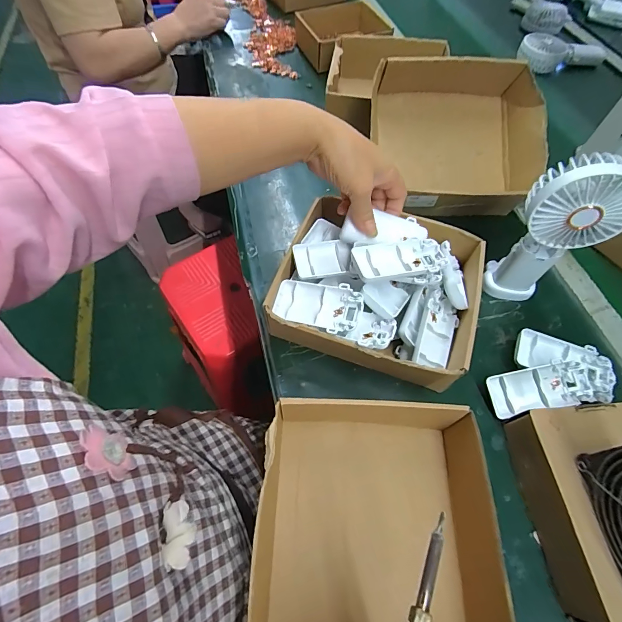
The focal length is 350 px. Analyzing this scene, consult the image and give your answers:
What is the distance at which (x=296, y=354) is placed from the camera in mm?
407

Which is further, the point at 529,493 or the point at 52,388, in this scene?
the point at 529,493

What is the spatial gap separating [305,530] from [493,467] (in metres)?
0.20

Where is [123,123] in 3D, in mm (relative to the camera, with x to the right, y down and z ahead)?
(-147, -147, 274)

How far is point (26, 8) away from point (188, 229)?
631 millimetres

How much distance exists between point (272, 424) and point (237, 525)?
0.467 feet

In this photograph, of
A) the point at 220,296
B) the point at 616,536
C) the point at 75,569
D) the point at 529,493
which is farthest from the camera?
the point at 220,296

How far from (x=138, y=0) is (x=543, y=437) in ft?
3.45

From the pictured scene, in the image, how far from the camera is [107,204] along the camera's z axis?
0.945ft

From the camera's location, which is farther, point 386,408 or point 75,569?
point 386,408

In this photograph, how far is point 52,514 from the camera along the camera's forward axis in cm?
18.1

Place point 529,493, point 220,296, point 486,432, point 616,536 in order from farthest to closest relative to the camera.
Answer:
1. point 220,296
2. point 486,432
3. point 529,493
4. point 616,536

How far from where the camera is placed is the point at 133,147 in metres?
0.28

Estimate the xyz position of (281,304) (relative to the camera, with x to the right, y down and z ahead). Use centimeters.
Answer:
(-3.2, -0.7, 38.3)

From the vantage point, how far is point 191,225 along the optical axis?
1.21 metres

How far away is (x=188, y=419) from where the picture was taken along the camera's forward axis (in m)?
0.47

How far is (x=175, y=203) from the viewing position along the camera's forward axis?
0.34 m

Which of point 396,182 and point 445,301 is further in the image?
point 445,301

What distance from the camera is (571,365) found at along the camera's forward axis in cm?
36.2

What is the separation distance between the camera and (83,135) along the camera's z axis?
0.26 meters

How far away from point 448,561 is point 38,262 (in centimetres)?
42.5

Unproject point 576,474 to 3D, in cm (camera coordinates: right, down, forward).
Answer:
(23.2, 14.3, 30.5)

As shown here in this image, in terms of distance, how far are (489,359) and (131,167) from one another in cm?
41.3
